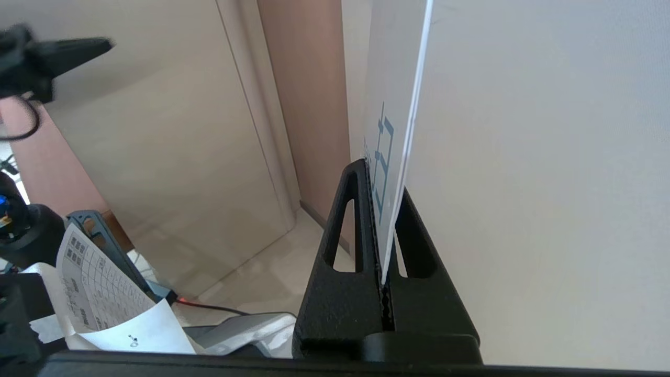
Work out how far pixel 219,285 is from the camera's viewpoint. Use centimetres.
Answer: About 108.9 cm.
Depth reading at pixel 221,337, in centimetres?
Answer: About 82.3 cm.
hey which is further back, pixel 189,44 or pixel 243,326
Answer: Pixel 243,326.
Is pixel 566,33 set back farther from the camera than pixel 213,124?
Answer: No.
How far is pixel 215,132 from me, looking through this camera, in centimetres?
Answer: About 69.4 cm.
